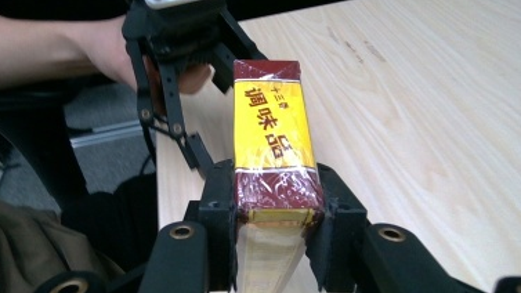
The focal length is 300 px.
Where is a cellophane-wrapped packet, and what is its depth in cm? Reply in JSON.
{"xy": [278, 190], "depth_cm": 7.7}
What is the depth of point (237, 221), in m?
0.078
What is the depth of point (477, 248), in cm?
22.4
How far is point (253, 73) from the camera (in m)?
0.107
